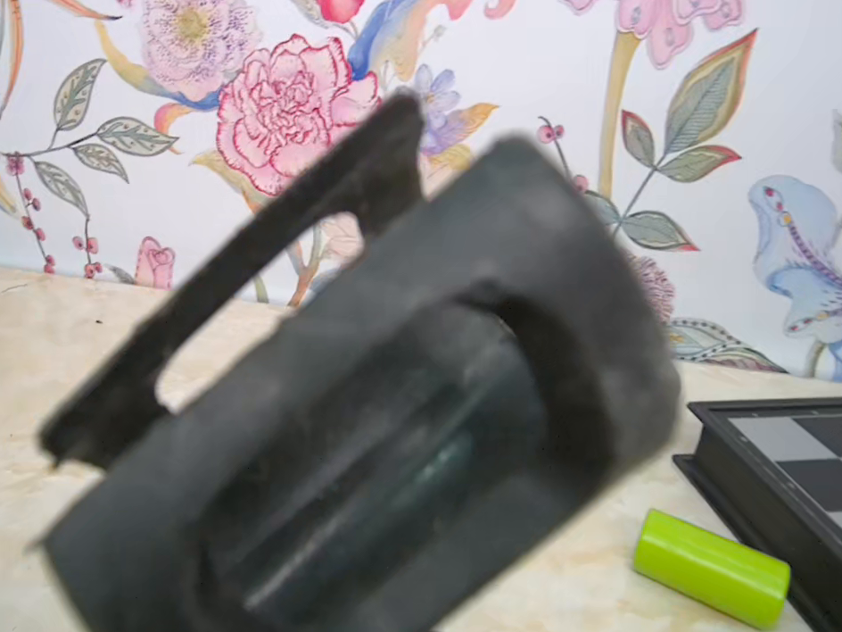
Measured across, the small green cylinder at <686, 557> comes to 2.9 cm.
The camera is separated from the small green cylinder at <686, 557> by 28.0 cm.
